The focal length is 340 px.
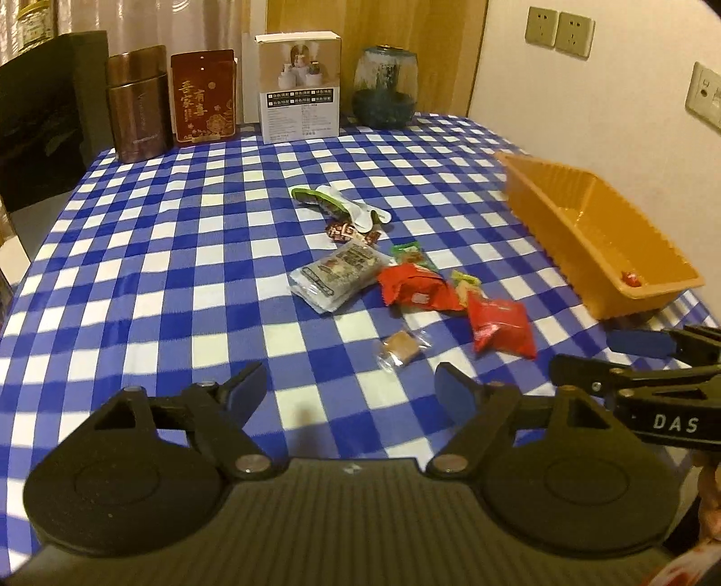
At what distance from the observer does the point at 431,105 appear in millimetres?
709

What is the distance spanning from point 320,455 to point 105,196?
1.449ft

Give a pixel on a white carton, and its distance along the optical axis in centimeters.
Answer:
(299,85), 46.6 centimeters

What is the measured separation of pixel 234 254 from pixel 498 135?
0.676 metres

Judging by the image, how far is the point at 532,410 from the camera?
0.080 meters

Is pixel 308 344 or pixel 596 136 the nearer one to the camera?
pixel 308 344

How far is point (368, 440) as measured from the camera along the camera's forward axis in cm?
18.5

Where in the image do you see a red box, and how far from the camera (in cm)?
(205, 97), 45.0 cm

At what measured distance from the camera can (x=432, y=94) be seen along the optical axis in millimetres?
691

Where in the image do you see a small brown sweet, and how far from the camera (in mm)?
(399,348), 229 mm

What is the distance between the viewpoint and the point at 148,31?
885 mm

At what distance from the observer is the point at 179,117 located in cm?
45.7

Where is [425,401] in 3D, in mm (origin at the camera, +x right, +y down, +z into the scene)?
(49, 77, 208)

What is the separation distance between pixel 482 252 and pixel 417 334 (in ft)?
0.453

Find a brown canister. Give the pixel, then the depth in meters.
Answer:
(139, 103), 0.400 meters

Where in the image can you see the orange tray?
[599,239]

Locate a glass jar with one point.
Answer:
[384,88]

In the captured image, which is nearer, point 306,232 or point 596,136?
point 306,232

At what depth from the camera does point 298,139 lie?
0.530 m

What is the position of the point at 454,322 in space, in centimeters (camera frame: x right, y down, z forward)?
(8.3, 3.0, 25.9)

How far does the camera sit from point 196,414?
0.077m

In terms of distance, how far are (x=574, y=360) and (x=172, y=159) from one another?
56.5 cm

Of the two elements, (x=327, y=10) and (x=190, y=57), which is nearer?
(x=190, y=57)
